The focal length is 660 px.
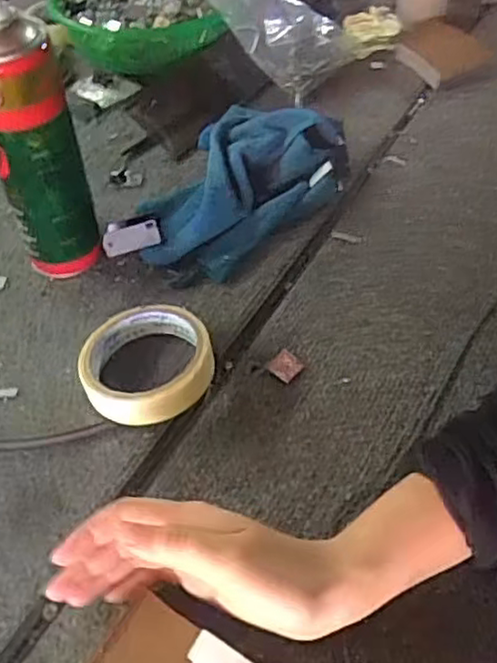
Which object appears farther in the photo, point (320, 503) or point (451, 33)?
point (451, 33)

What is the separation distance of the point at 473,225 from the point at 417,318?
0.411ft

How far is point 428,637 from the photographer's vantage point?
38.1 centimetres

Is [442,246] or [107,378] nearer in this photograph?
[107,378]

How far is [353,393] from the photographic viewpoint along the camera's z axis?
478mm

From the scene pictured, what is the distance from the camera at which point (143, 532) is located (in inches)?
12.96

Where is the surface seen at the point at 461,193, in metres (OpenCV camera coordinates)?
(0.197, -0.128, 0.604)

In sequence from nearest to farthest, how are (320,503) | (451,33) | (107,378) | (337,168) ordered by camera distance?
(320,503) → (107,378) → (337,168) → (451,33)

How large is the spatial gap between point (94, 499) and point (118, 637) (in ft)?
0.30

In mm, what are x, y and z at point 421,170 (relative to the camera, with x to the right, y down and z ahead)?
(167, -155, 629)

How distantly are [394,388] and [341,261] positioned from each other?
12.7 cm

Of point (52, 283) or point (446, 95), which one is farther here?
point (446, 95)

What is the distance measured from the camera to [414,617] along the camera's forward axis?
386 millimetres

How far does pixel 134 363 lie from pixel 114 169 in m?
0.23

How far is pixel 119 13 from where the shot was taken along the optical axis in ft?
2.25

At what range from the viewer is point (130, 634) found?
0.36 m

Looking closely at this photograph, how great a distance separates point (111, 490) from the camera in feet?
1.40

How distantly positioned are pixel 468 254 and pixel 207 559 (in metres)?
0.36

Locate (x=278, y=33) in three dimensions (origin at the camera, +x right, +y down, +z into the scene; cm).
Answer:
(3.4, -32.6, 69.5)

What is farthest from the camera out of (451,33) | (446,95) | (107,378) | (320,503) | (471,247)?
(451,33)

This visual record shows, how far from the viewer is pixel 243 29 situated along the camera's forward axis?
2.243ft

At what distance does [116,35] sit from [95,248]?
0.27 metres

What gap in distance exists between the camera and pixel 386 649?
377mm
